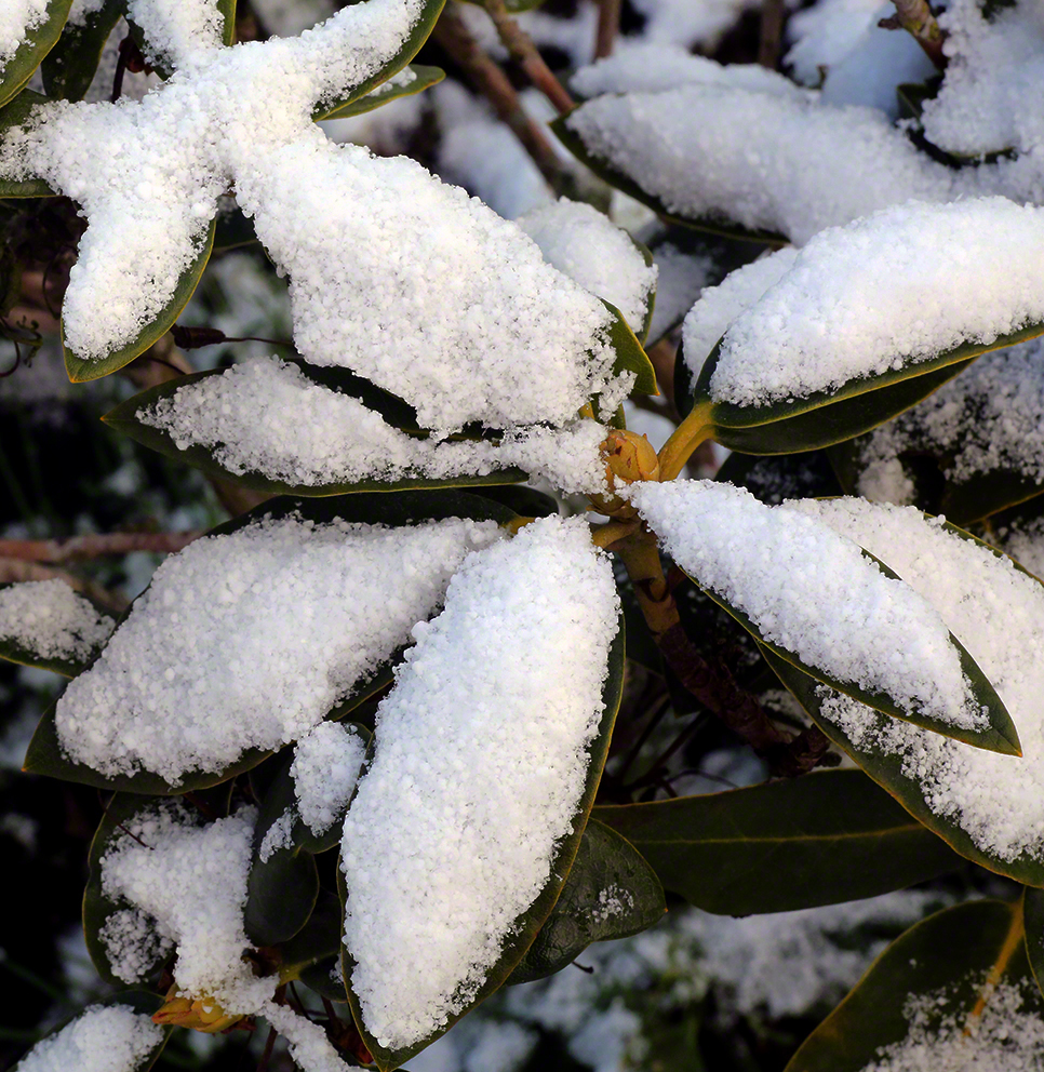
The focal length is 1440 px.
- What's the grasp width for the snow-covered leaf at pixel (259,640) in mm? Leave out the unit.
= 46
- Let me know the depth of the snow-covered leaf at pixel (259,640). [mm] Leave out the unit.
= 297
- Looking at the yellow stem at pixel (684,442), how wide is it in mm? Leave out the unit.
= 6
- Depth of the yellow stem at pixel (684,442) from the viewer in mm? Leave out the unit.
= 299
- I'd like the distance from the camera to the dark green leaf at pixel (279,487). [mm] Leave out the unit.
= 296
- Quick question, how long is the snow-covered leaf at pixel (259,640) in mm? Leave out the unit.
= 111
